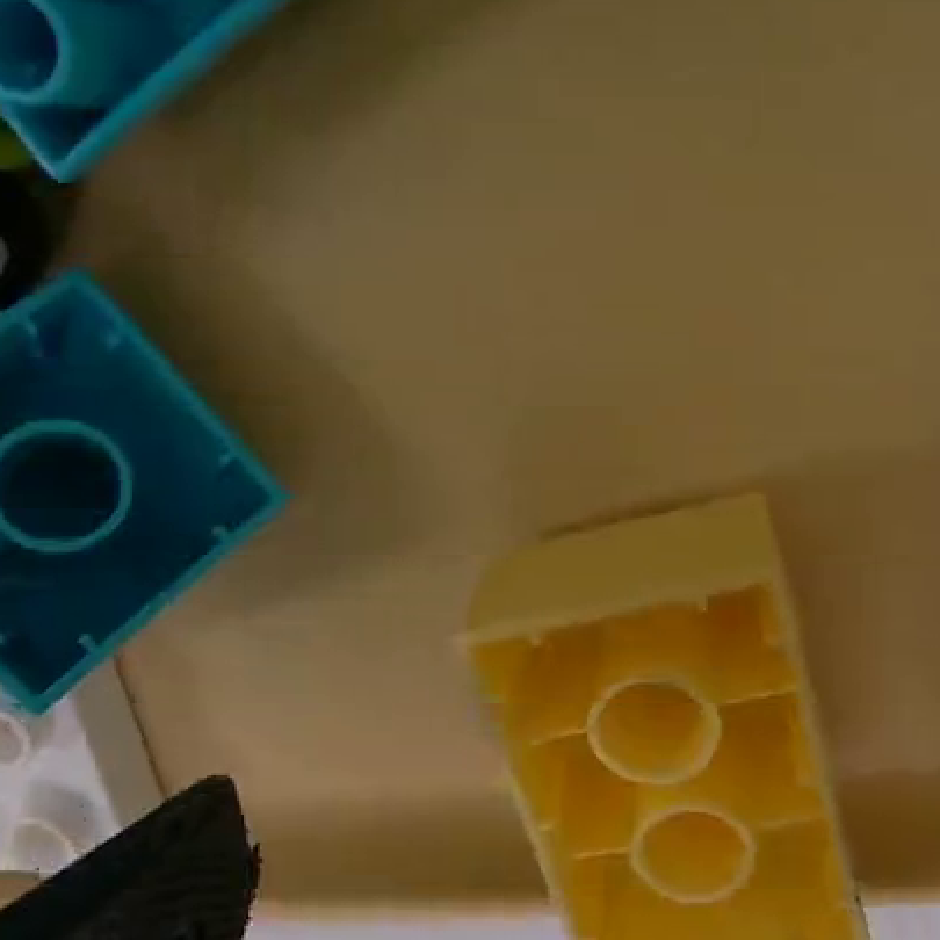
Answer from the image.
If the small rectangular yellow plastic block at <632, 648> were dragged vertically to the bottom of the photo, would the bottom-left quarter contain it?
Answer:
no
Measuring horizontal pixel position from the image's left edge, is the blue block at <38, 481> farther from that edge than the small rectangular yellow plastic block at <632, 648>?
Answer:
no
